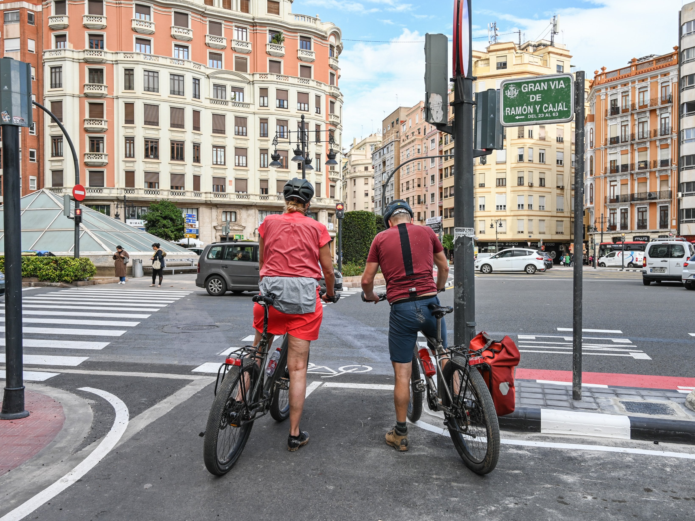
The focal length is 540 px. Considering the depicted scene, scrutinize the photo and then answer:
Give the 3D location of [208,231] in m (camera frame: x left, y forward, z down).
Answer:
(13.27, 52.86, -2.76)

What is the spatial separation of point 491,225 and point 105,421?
64.4 metres

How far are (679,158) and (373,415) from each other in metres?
55.4

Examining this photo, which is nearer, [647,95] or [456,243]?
[456,243]

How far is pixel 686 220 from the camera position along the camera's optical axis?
161 ft

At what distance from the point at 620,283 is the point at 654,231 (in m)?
38.0

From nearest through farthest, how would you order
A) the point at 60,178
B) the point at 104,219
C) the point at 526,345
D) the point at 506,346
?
the point at 506,346 < the point at 526,345 < the point at 104,219 < the point at 60,178

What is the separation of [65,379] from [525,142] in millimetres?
65829

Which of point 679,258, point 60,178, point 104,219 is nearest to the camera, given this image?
point 679,258

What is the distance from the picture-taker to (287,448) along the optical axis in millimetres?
4062

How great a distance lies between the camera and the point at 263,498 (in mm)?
3279

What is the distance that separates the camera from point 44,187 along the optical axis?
52643mm

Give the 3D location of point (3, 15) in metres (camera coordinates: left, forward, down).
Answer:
(32.61, 53.71, -23.30)

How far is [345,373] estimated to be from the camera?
6670 mm

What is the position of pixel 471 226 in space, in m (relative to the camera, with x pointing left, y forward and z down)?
(-1.11, 4.78, -0.30)

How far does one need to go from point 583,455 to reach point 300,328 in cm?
227

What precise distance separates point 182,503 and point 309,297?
1550mm

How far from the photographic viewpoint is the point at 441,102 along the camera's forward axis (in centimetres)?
479

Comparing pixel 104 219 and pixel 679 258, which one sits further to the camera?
pixel 104 219

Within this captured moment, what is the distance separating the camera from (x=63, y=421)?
191 inches

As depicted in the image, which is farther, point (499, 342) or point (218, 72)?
point (218, 72)

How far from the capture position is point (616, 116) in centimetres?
5739

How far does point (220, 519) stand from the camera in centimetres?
305
